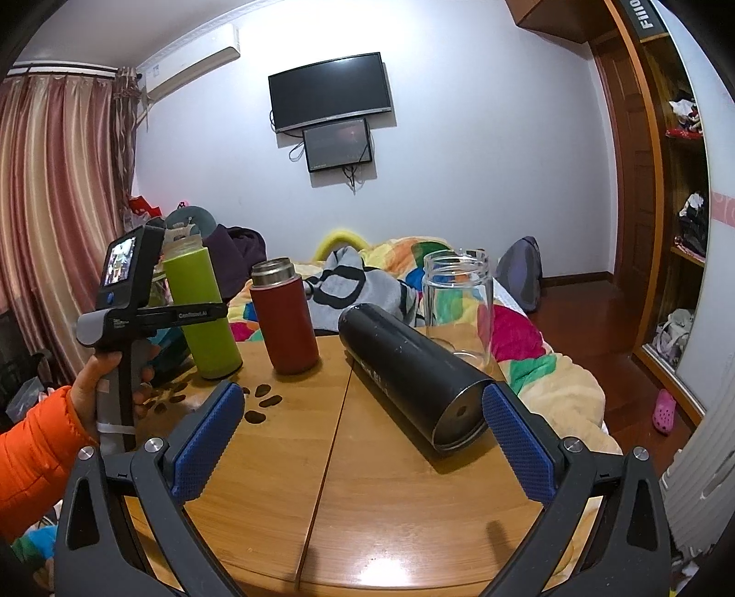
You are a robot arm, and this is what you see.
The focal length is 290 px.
**Question:** Measure the width of the red flask from the image. Measure in centimetres. Answer in a sentence.
**Answer:** Width-wise, the red flask comes in at 5.8cm.

**Question:** Depth reading at the red flask? Measure in centimetres. Answer in a sentence.
**Answer:** The red flask appears at a camera distance of 28.5cm.

